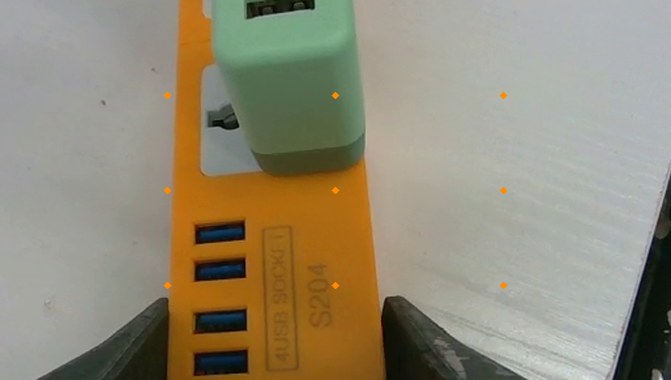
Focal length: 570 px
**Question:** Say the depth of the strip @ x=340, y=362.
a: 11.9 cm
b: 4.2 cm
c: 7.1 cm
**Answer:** a

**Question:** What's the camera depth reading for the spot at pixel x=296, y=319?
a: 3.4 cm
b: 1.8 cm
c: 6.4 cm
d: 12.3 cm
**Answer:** d

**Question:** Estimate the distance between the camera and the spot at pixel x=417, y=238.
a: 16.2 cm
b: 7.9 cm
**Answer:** a

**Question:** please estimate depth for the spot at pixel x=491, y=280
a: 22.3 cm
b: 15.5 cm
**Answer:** b

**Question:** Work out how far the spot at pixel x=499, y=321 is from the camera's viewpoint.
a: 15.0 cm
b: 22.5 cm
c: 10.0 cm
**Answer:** a

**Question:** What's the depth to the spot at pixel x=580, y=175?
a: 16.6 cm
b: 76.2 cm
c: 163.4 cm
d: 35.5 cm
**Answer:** a

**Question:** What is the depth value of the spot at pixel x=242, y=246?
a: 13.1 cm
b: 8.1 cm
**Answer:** a

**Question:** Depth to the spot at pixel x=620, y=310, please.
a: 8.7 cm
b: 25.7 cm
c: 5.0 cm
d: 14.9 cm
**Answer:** d

